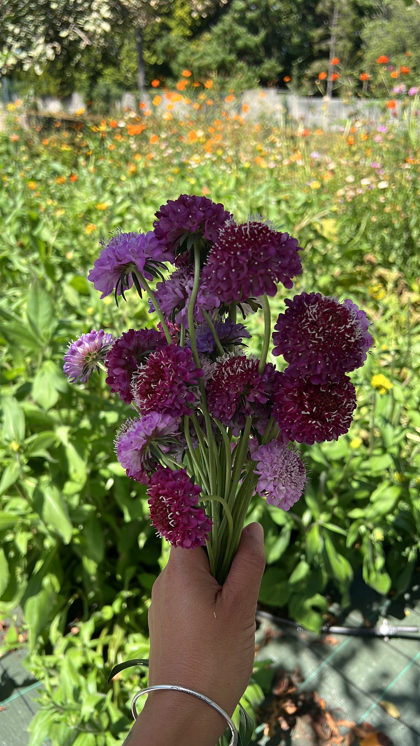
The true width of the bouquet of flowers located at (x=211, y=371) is 24.0 centimetres.
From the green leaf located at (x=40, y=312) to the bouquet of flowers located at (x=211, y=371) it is 58.2 centimetres.
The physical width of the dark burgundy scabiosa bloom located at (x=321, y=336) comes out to 6.1 centimetres.
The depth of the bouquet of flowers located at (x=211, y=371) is 40.9 centimetres.
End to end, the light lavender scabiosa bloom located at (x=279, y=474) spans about 4.6 centimetres.
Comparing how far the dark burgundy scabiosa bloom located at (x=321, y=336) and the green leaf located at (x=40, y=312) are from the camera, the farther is the green leaf.
